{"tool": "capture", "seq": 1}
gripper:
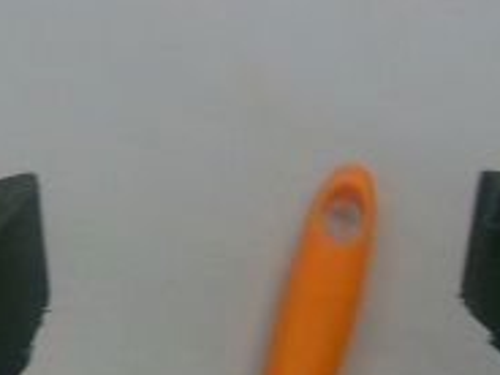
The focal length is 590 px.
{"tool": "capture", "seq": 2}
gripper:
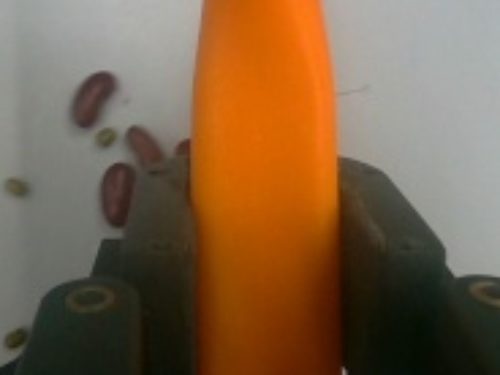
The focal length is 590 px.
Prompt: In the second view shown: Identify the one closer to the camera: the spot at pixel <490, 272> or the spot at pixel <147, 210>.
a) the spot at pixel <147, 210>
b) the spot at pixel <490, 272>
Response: a) the spot at pixel <147, 210>

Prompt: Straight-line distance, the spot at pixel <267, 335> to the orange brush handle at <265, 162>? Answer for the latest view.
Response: 2.4cm.

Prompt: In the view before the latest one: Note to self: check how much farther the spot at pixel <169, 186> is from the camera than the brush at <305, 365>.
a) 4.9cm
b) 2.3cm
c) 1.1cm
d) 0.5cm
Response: a) 4.9cm

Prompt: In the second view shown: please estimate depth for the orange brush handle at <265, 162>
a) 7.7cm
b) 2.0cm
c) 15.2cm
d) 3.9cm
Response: a) 7.7cm

